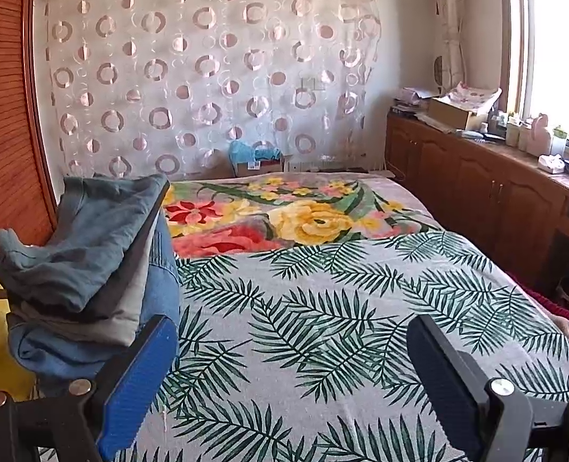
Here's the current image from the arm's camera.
| Euclidean the point at (477, 139)–the bed at (352, 356) | 5.5 ft |
| the point at (305, 123) depth (from camera) | 7.0 ft |
| farther-by the low wooden cabinet at (512, 196) vs the bed at (352, 356) | 3.1 ft |
| viewer distance to the point at (433, 27) | 6.2 ft |
| nearer to lens (the point at (313, 138) / the point at (487, 84)) | the point at (487, 84) |
| depth reading for the point at (454, 6) | 5.1 ft |
| nearest pick (the point at (194, 216), the point at (477, 139)) | the point at (194, 216) |
| 3D distance between the low wooden cabinet at (512, 196) and the point at (194, 216) | 4.6 ft |
